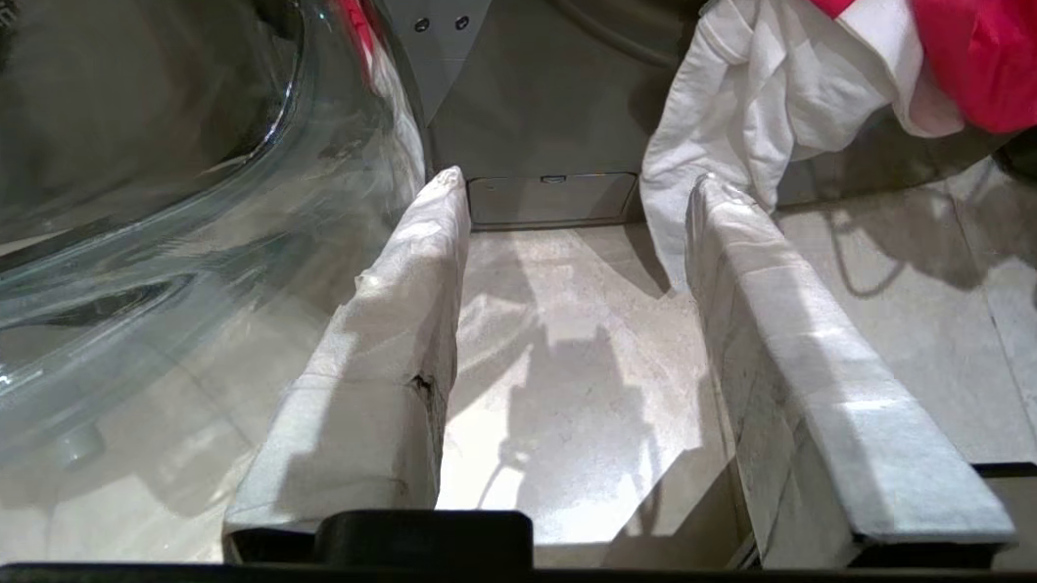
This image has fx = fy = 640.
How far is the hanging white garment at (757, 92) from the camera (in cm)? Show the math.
Actual span ≈ 16.0 cm
Edges: (644, 158), (909, 6)
Span in pixels = √((909 - 644)² + (158 - 6)²) = 305 px
Distance from the camera = focal length × actual span / span in pixels = 640 × 16.0 / 305 = 33.6 cm
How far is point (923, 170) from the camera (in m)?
0.72
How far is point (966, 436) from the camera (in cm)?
67.3
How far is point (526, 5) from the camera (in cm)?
34.2
